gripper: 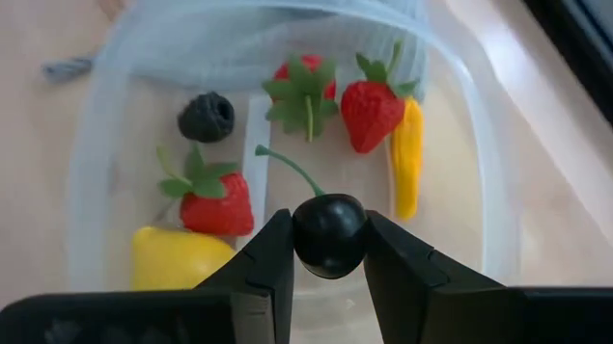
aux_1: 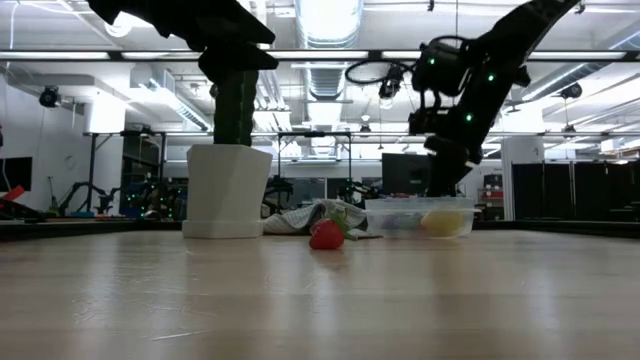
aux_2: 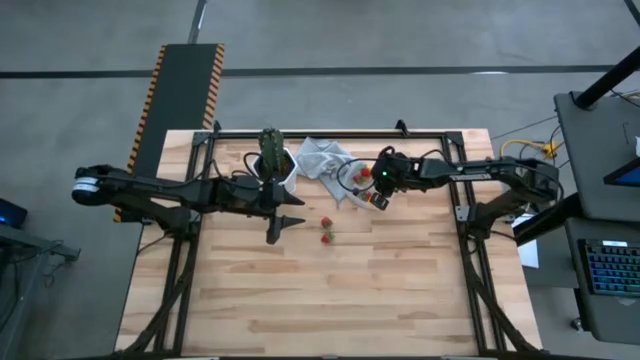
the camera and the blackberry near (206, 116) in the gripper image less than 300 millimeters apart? Yep.
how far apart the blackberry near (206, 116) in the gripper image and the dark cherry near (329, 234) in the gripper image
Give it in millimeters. 83
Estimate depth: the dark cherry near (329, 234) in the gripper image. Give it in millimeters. 91
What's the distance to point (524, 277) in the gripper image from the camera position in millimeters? 176
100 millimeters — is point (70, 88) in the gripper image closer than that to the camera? Nope.
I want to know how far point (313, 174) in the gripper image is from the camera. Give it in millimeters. 165
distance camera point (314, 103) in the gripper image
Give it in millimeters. 135
